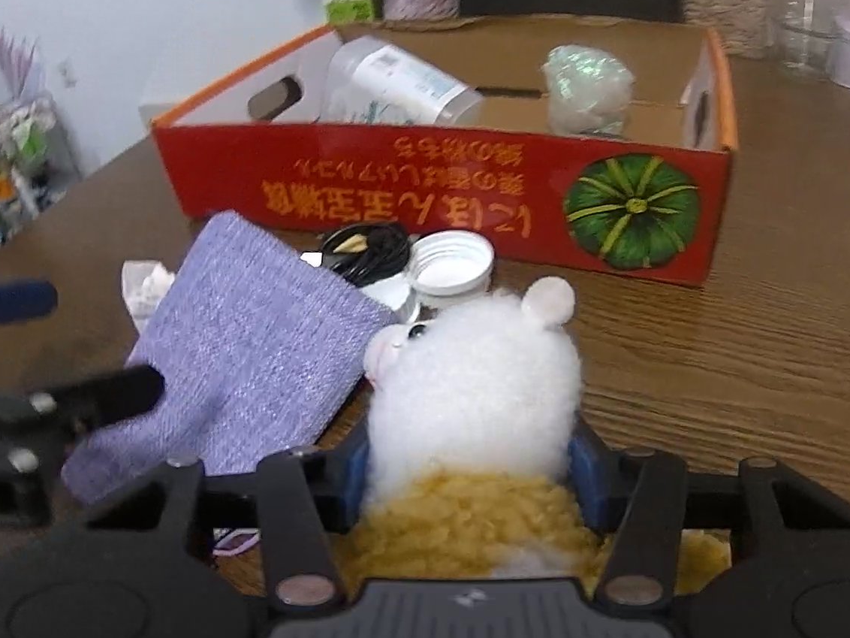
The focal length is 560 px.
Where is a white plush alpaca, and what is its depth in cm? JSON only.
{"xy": [481, 390], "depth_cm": 12.2}
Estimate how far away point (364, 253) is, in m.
0.25
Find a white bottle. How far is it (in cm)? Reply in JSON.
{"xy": [378, 82], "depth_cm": 28.6}
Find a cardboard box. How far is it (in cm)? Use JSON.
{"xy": [636, 207], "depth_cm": 23.1}
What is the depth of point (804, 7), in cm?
45.4
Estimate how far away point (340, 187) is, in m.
0.28
